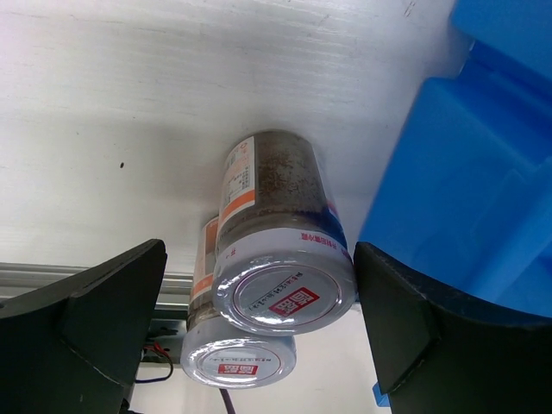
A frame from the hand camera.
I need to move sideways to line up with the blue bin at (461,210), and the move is 3.1 inches to the right.
